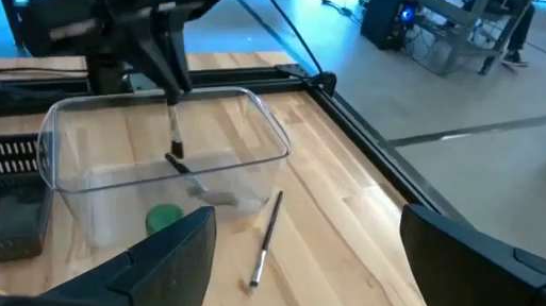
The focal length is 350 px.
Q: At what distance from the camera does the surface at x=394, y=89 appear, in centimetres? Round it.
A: 277cm.
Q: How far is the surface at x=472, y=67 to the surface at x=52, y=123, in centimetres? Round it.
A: 392cm.
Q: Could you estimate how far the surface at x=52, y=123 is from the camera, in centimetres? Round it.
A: 37cm.
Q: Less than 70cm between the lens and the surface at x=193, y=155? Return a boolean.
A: True
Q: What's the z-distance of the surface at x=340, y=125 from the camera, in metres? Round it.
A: 0.64m.
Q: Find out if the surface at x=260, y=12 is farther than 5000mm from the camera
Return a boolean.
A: False
